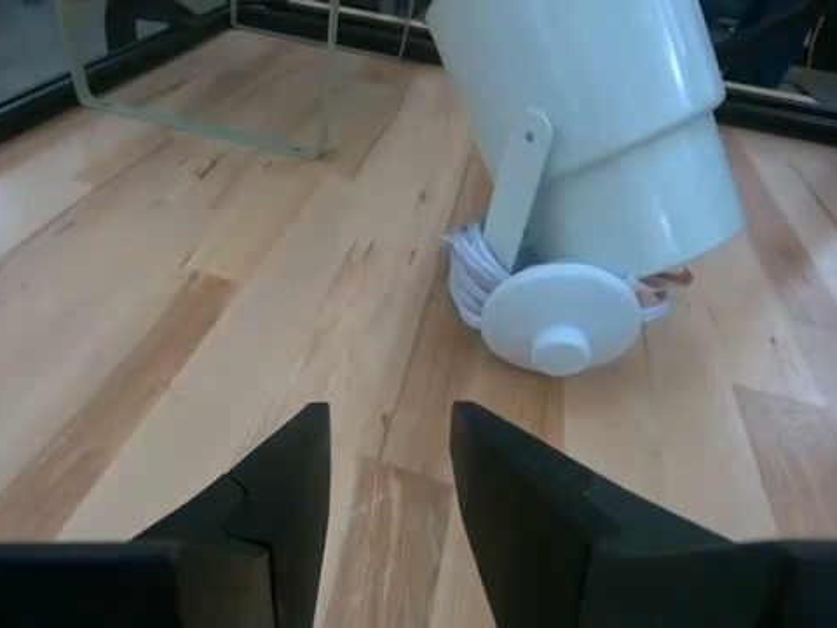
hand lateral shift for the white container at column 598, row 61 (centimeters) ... 9 to the right
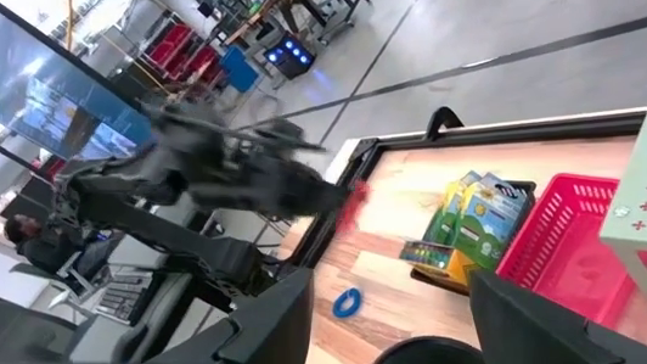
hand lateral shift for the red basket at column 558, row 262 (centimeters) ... 22 to the right
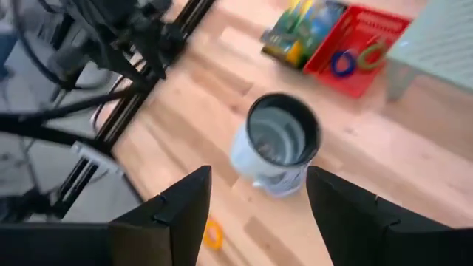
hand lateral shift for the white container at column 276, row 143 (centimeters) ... 6 to the right
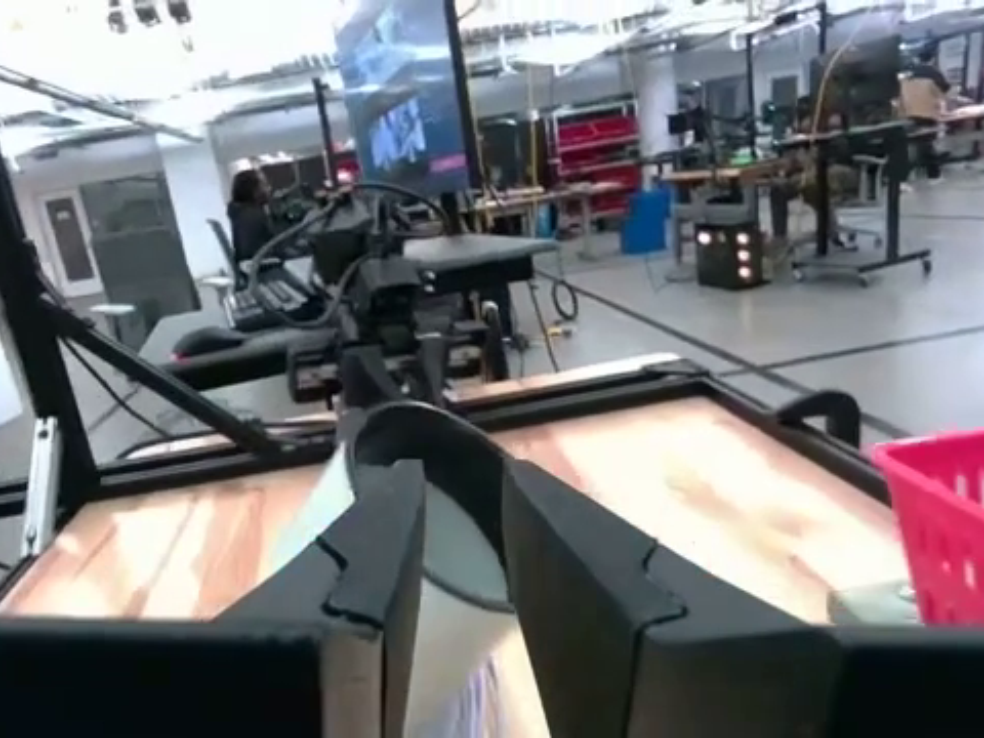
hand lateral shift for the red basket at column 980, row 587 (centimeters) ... 13 to the right
